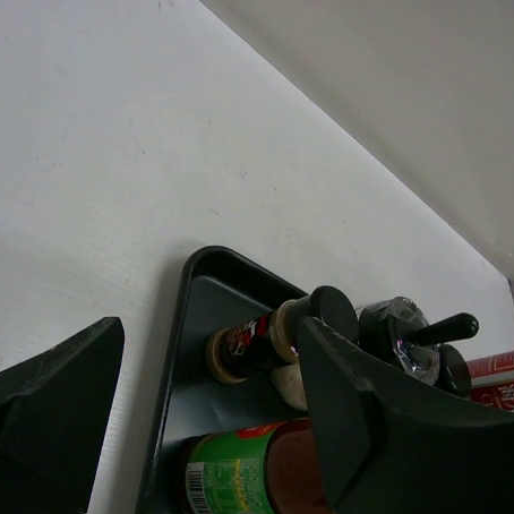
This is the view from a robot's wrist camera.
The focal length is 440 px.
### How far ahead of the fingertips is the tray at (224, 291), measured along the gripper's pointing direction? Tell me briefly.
About 133 millimetres along the axis.

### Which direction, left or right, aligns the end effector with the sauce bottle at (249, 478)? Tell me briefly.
Right.

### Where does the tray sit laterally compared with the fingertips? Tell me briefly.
6 millimetres right.

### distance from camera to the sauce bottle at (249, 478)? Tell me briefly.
About 215 millimetres from the camera.

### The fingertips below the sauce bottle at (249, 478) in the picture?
No.

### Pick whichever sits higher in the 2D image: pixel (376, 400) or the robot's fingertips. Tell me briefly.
In the 2D image, the robot's fingertips appear higher than pixel (376, 400).

